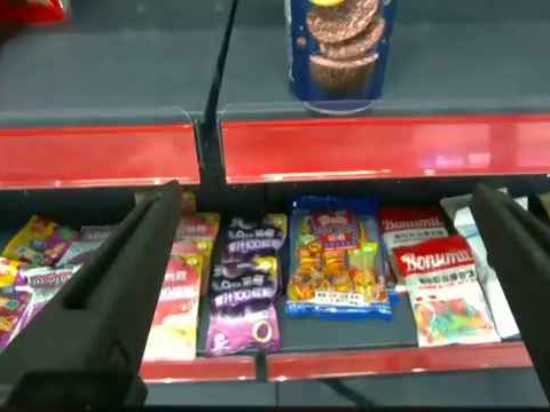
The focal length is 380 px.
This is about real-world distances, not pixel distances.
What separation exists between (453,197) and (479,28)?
0.444 m

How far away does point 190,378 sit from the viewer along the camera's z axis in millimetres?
574

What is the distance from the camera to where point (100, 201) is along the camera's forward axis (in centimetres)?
74.5

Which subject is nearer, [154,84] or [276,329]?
[154,84]

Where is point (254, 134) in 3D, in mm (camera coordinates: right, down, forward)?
(-13, -46, 249)

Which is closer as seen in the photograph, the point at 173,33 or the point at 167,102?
the point at 167,102

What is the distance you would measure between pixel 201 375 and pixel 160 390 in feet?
1.246

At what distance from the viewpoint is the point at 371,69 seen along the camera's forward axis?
0.224 metres

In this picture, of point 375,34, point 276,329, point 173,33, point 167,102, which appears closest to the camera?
point 375,34

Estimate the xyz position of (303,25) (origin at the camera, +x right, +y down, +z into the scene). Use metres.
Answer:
(0.016, -0.102, 0.217)

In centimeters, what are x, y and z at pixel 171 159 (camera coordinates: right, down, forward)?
(-6.9, -3.1, 26.0)

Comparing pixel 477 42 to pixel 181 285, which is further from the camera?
pixel 181 285

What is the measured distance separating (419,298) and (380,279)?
0.065 metres

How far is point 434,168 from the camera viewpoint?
0.251 meters

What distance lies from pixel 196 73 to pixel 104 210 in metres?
0.540

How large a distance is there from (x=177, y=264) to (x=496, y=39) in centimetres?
52.2

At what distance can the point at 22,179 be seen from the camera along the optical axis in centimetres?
26.9

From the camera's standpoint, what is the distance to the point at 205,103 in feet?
0.873

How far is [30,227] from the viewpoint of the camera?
0.742 m

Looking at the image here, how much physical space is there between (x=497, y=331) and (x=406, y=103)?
0.476 m

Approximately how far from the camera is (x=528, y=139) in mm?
240

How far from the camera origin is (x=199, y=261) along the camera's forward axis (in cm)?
63.0

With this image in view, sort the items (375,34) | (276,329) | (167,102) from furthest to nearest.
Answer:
(276,329) > (167,102) > (375,34)
